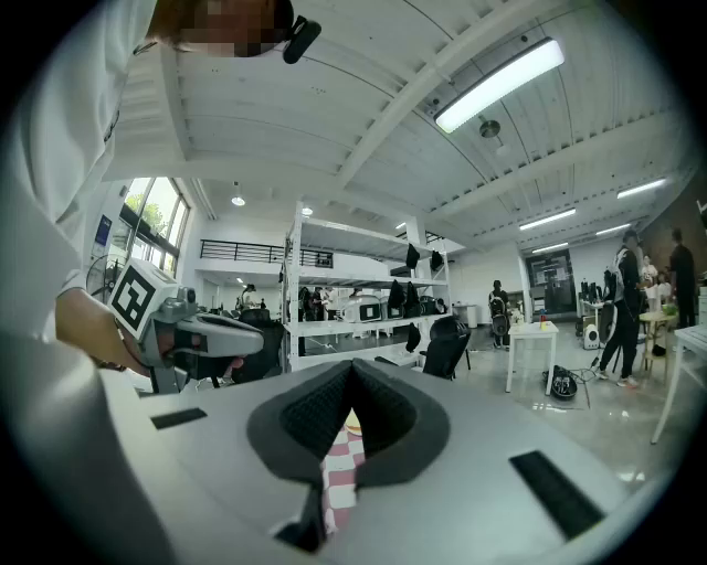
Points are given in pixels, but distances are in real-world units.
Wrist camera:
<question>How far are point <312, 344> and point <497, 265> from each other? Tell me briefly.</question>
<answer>approx 18.0 feet</answer>
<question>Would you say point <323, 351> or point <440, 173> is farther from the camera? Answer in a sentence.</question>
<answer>I'd go with point <323, 351>.</answer>
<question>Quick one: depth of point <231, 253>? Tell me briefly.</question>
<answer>Maybe 19.3 feet.</answer>
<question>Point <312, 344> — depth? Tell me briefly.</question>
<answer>Estimated at 12.5 feet.</answer>
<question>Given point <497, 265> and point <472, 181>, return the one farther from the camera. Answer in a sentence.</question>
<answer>My answer is point <497, 265>.</answer>
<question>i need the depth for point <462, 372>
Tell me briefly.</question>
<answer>Looks like 7.1 feet.</answer>
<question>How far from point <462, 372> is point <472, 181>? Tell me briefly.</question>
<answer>9.7 feet or so.</answer>
